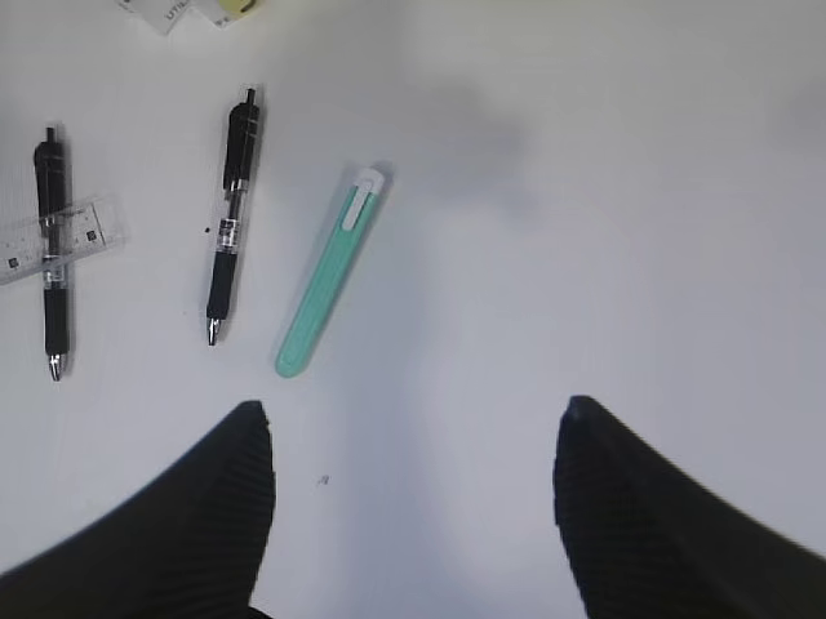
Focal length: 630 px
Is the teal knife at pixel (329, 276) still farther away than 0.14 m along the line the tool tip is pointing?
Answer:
Yep.
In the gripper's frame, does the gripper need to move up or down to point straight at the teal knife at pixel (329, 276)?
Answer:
Down.
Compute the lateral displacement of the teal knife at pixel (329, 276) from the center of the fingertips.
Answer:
Left by 0.040 m.
